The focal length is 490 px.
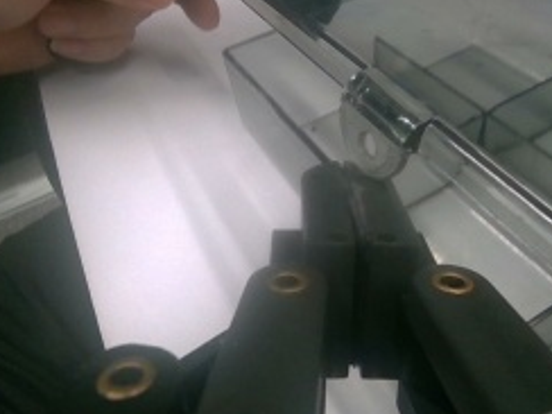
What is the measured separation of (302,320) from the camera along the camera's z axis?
65 mm

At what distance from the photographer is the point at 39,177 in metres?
1.295

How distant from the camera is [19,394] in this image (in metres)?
0.245

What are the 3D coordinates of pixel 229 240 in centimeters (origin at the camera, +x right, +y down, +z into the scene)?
(-1.6, 1.1, 17.1)

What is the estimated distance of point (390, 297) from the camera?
0.076 meters

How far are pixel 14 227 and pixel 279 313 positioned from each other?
4.196ft

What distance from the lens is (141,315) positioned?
15.8 cm

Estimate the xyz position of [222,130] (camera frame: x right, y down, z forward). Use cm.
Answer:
(-2.2, -3.3, 21.1)

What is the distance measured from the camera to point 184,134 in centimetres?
21.3

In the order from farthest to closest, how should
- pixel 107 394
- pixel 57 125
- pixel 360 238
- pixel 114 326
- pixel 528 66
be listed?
pixel 57 125 → pixel 528 66 → pixel 114 326 → pixel 360 238 → pixel 107 394

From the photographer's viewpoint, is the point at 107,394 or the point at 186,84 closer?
the point at 107,394

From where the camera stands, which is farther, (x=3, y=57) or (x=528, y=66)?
(x=3, y=57)

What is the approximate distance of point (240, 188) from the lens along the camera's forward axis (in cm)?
18.6

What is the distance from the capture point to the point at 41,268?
0.282 m

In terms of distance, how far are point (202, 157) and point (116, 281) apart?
0.060m

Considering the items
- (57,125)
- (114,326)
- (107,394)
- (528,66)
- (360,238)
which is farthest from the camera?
(57,125)

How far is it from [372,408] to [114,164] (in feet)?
0.470

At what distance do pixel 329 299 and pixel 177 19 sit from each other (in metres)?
0.250

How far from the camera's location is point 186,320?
0.154 metres

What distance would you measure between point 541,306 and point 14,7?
0.219m

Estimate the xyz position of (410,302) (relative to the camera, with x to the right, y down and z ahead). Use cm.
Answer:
(1.9, 1.4, 7.0)

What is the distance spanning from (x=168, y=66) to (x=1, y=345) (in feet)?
0.542

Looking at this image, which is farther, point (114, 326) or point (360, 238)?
point (114, 326)
